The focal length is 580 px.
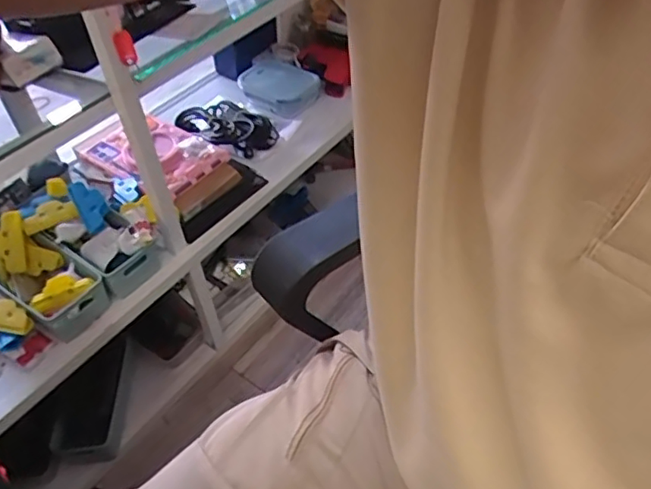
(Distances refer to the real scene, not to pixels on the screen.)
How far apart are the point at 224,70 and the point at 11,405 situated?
3.057 ft

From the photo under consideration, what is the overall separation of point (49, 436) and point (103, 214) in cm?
39.9

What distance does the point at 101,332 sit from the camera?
90.6 centimetres

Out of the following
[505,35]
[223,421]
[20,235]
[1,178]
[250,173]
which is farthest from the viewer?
[250,173]

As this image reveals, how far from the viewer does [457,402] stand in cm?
28.9

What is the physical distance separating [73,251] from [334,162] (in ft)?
2.660

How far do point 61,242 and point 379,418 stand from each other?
0.679 meters

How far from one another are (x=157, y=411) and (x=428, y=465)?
0.887 metres

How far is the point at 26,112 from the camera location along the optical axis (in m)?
0.892

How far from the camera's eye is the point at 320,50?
4.475 feet

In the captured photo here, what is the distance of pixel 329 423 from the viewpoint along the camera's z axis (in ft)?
1.549

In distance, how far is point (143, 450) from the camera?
1096 millimetres

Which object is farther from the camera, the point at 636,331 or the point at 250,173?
the point at 250,173

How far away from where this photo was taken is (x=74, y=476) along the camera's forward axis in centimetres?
101.7

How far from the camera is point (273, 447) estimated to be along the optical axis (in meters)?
0.472

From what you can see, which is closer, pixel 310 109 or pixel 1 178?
pixel 1 178

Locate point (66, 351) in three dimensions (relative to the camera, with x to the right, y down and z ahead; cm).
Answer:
(-39.4, 16.2, 88.0)

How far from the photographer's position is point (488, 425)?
28.4 cm

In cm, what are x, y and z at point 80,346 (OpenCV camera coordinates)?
(-37.7, 15.7, 88.8)

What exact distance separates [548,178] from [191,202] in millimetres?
916

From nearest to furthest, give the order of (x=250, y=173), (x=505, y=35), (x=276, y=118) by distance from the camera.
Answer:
(x=505, y=35)
(x=250, y=173)
(x=276, y=118)

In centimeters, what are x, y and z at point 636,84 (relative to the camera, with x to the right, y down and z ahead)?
(9.5, -4.9, 17.7)

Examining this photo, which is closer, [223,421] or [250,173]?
[223,421]
